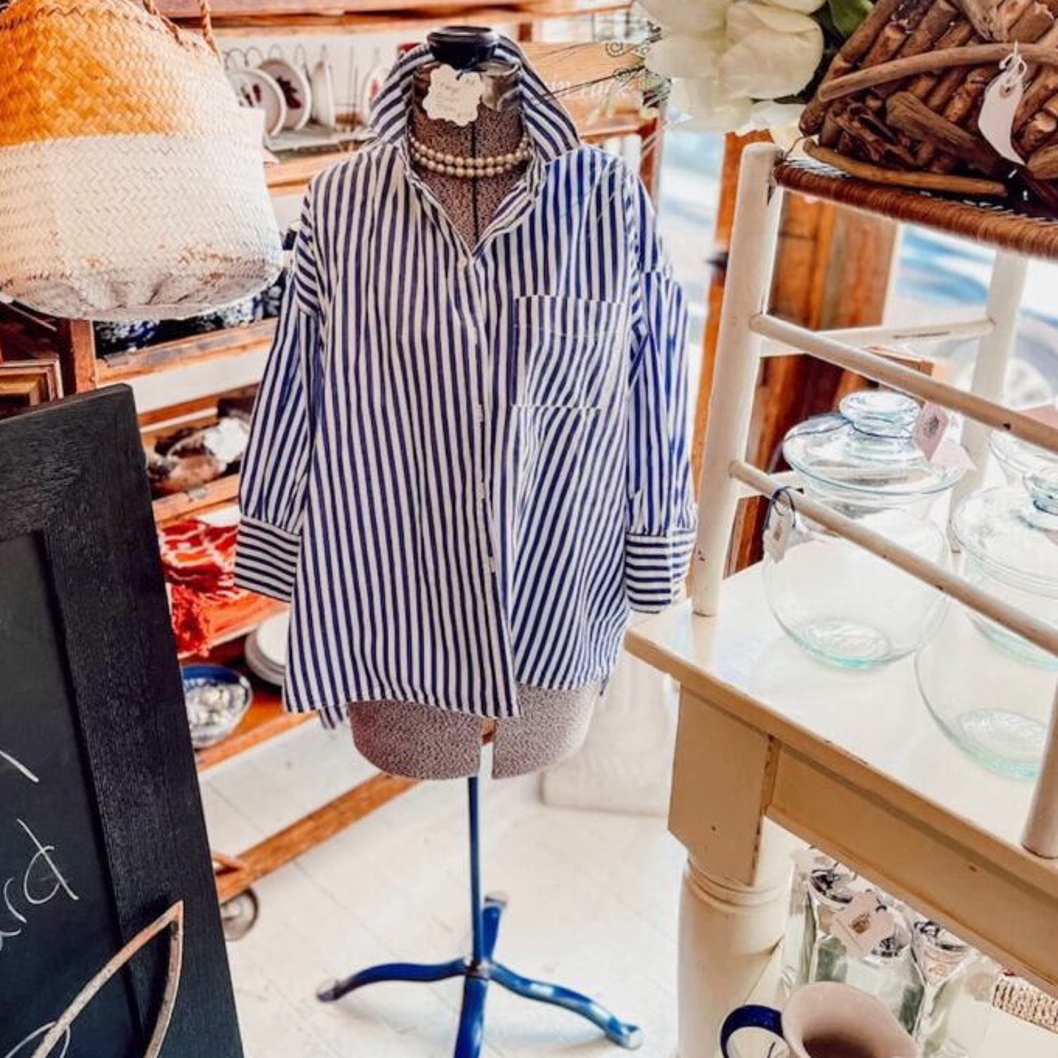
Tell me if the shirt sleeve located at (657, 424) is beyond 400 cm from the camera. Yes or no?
no
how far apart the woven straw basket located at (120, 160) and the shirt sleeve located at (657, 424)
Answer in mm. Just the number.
641
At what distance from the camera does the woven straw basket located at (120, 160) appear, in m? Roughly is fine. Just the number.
1.57
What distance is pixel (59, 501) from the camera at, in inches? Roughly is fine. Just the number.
55
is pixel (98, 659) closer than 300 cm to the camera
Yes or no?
yes
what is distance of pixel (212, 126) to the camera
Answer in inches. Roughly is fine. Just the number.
65
